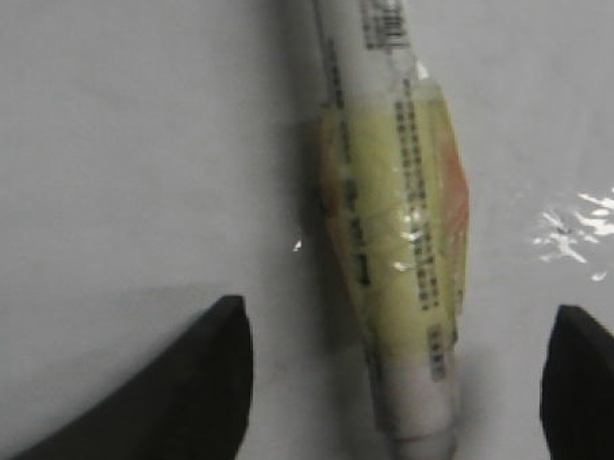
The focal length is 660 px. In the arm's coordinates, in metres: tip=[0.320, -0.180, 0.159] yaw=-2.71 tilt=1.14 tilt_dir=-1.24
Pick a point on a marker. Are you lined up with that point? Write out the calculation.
Marker: at (388, 215)
Going straight down, the gripper lands at: (398, 350)
Offset right in the image ≈ -0.009 m
Offset up in the image ≈ 0.009 m
Image right, in the arm's axes = (cos(yaw), sin(yaw)) = (cos(-2.71), sin(-2.71)) = (-0.908, -0.418)
Image up, in the arm's axes = (-sin(yaw), cos(yaw)) = (0.418, -0.908)
Move = offset right × image right + offset up × image up = -0.009 × (-0.908, -0.418) + 0.009 × (0.418, -0.908) = (0.012, -0.004) m
New position = tip + move = (0.320, -0.180) + (0.012, -0.004) = (0.332, -0.184) m
Distance to move = √(0.012² + (-0.004)²) = 0.013 m
Lined up (within 0.02 m)? 0.013 < 0.02, so yes
